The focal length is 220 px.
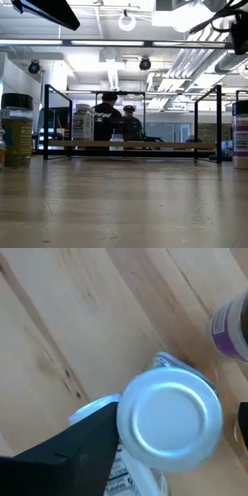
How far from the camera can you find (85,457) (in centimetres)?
7.0

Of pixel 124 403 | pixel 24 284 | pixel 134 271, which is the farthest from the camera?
pixel 24 284

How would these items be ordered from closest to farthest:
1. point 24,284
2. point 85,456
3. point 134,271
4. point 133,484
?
point 85,456, point 133,484, point 134,271, point 24,284

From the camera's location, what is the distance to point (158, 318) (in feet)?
0.622

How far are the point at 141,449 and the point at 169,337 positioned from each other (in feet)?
0.396

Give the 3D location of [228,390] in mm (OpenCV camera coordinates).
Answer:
(91, 16, 183)

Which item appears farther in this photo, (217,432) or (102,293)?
(102,293)

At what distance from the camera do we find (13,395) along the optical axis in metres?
0.225

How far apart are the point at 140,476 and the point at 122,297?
14.5 cm

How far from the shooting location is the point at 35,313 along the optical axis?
0.212 meters

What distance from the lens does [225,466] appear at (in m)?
0.190

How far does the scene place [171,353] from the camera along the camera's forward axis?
19.0 centimetres

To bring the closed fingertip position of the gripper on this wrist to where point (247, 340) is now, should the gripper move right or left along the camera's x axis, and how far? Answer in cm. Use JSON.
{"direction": "right", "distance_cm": 2.8}

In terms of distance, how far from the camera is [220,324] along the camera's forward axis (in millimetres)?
136

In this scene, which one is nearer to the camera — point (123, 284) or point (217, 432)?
point (217, 432)

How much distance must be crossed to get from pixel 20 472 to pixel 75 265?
0.628ft

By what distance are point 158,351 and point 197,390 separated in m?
0.110

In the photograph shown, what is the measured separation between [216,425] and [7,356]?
200mm

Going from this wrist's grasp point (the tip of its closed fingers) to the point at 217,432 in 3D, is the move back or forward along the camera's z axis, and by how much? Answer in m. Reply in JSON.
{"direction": "back", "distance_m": 0.021}

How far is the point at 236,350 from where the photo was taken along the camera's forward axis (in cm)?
11.7

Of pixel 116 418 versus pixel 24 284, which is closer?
pixel 116 418

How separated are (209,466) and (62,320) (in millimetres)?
187

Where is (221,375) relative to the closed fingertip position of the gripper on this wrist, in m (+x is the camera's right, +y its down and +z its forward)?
(0.056, -0.016, 0.077)

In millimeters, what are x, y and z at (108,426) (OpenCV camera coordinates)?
(-6, 21, 88)

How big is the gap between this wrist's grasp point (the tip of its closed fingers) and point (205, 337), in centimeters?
10.0

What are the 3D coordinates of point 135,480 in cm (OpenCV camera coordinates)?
(0.9, 8.0, 16.3)

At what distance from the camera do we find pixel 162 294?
187 millimetres
